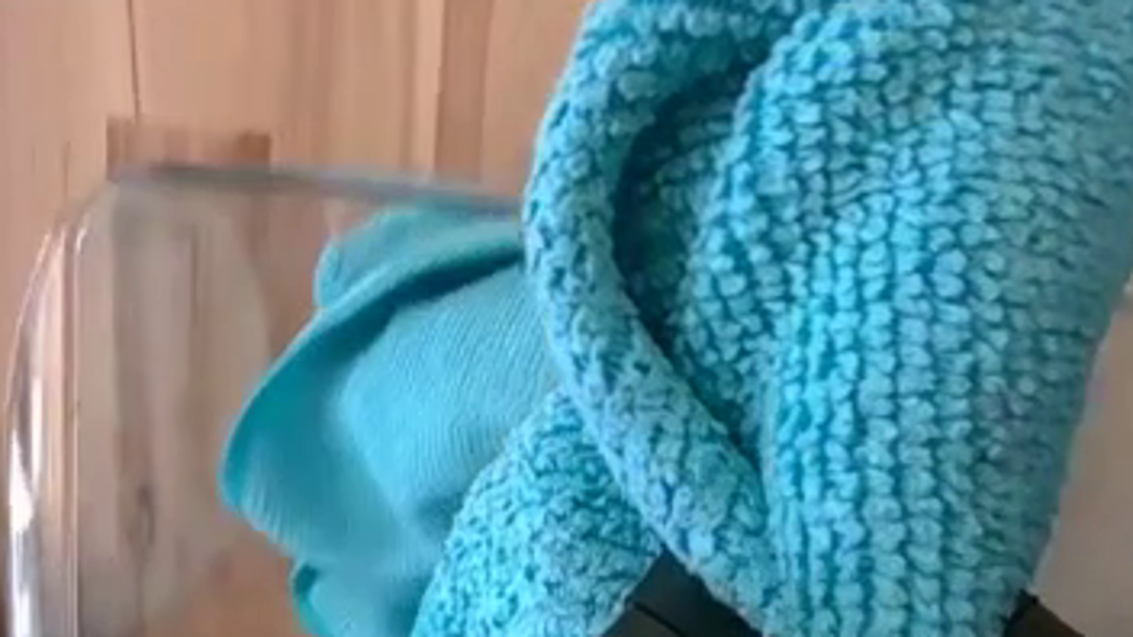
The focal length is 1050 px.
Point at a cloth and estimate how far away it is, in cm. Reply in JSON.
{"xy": [861, 143], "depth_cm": 8.3}
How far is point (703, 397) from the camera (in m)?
0.087
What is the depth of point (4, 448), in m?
0.301
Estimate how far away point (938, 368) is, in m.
0.078
